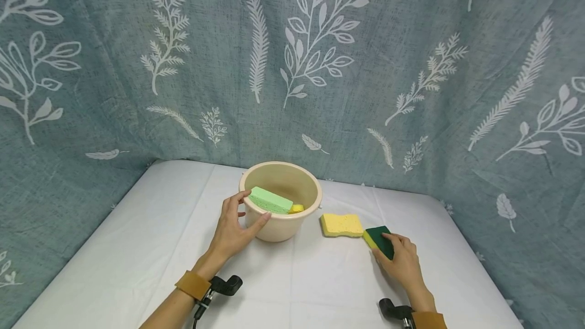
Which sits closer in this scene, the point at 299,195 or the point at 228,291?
the point at 228,291

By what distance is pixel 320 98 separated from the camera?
55.9 cm

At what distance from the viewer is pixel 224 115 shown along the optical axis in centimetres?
64.0

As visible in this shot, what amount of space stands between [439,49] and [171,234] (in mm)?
790

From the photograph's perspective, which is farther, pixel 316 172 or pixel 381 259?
pixel 316 172

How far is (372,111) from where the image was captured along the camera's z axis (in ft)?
1.967

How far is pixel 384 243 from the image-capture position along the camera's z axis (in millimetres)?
597

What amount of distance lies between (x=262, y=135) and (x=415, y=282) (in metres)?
0.543

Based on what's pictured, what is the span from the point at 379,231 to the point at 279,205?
30.9cm

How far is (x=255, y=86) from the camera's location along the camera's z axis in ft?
1.881

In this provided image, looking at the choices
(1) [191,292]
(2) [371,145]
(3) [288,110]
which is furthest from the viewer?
(2) [371,145]

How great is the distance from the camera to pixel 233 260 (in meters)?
0.519

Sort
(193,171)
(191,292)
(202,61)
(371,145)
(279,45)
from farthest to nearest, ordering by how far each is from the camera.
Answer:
(193,171)
(371,145)
(202,61)
(279,45)
(191,292)

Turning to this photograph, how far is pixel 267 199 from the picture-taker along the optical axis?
53.0 centimetres

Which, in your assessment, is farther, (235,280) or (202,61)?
(202,61)

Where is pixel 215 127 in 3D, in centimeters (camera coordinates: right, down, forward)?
(-20.9, -11.9, 67.6)

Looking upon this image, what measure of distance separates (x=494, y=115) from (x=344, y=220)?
460mm

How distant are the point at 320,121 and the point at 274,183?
8.83 inches

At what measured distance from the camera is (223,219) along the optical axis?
0.436 metres

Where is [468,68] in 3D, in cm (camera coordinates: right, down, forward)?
(38.8, -22.6, 48.1)

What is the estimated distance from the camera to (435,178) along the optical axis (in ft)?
2.524

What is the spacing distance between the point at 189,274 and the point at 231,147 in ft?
1.439

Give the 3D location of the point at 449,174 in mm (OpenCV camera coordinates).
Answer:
(504, 38, 697)
